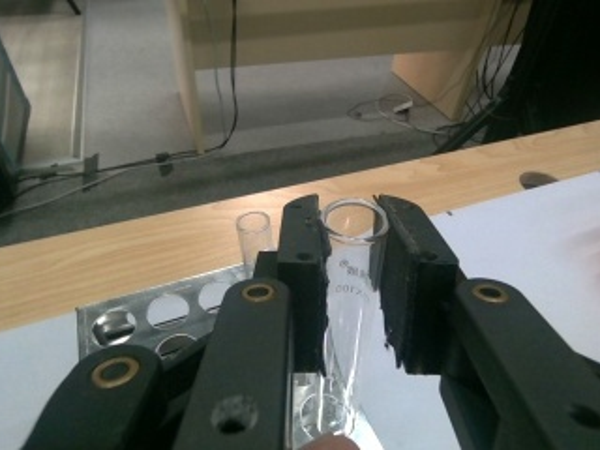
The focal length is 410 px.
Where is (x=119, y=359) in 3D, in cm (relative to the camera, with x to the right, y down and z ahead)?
(-2.8, 2.0, 6.2)

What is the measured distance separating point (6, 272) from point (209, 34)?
1188mm

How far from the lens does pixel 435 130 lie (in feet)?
5.896

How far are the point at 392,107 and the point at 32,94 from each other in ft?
5.571

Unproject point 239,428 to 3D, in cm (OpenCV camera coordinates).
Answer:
(-0.8, 2.5, 5.0)

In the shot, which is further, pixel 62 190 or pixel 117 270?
pixel 62 190

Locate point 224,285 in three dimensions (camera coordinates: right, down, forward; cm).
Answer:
(-3.7, 3.0, 20.0)

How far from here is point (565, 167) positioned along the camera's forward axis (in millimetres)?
459

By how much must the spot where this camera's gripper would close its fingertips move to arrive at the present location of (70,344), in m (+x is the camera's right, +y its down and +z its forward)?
(-0.154, 0.067, 0.141)

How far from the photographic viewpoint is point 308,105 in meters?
1.914

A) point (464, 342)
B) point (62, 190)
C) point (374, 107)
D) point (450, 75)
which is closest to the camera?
point (464, 342)

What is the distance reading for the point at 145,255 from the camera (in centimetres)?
33.7

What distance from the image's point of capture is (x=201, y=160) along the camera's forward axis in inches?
61.40

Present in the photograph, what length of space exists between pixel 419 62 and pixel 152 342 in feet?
6.928

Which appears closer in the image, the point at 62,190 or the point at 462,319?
the point at 462,319

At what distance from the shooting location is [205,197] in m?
1.403

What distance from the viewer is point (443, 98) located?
1878 mm

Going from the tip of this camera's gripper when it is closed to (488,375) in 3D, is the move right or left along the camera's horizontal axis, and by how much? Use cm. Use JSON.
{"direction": "right", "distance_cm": 1.7}

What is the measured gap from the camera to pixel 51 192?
138.7 centimetres

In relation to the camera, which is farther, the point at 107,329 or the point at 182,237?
the point at 182,237

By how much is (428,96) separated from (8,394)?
2058mm

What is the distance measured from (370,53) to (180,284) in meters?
1.553

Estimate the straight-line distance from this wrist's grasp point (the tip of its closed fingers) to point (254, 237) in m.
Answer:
0.072

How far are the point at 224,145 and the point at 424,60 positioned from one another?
42.20 inches

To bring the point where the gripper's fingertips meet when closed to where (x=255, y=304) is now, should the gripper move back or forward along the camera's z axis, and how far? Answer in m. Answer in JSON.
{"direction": "back", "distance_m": 0.042}

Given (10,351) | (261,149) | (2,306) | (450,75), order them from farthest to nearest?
(450,75) > (261,149) > (2,306) > (10,351)

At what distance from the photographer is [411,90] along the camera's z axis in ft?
6.830
